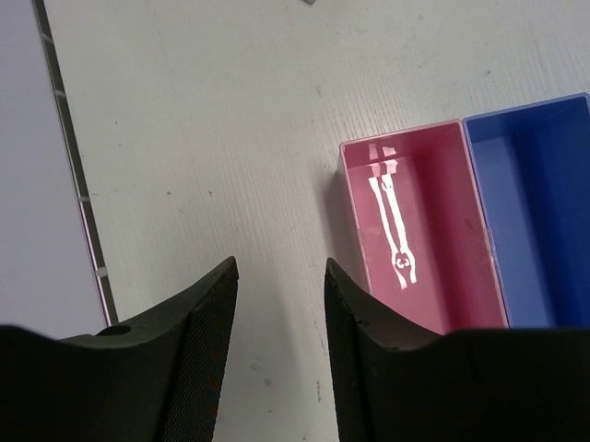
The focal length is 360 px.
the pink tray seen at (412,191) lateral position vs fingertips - right 9.6 cm
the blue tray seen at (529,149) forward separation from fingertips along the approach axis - 13.2 cm
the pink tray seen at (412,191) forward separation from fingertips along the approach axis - 11.6 cm
